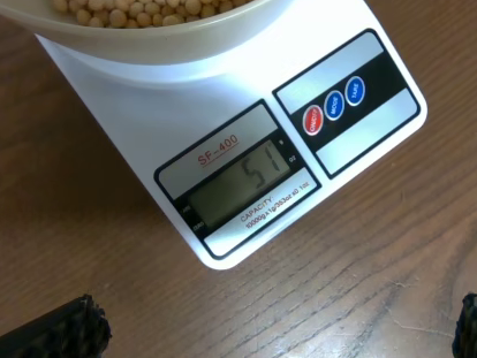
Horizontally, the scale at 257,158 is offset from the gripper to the left.
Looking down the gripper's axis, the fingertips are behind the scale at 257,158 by 11.1 cm.
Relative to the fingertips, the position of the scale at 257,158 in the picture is higher.
